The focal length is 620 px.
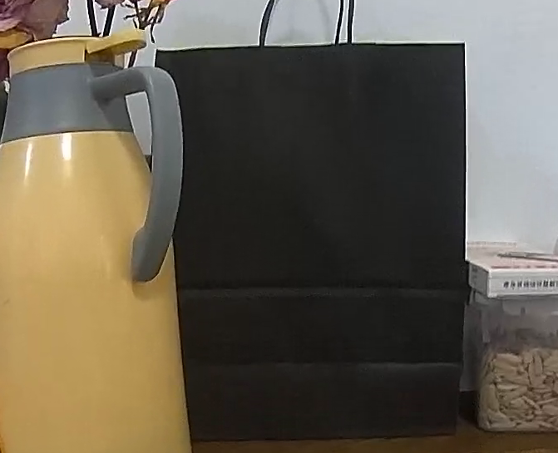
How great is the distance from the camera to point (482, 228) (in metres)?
0.595

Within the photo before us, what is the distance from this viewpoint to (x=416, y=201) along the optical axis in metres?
0.482

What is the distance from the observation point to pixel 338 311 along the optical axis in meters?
0.492

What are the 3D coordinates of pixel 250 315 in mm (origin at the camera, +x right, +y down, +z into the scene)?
(-23, 71, 497)

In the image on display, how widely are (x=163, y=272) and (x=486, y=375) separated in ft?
0.917

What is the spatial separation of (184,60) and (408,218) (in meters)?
0.223

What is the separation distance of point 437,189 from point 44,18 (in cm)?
32.3

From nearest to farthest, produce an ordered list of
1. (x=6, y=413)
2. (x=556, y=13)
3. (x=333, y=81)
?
(x=6, y=413) → (x=333, y=81) → (x=556, y=13)

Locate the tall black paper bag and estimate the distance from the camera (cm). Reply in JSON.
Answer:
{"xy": [323, 233], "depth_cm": 49.2}

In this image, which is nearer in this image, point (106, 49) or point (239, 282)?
point (106, 49)

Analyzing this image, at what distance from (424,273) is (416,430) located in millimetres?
133

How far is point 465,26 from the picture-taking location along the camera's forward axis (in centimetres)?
58.0

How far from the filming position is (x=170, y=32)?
59.0 centimetres

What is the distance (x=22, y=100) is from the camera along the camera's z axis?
36.9 cm

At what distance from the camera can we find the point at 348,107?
0.485m

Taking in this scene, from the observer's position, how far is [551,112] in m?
0.583

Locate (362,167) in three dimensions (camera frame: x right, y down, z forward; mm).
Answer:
(64, -47, 486)

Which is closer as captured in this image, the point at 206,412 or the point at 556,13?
the point at 206,412
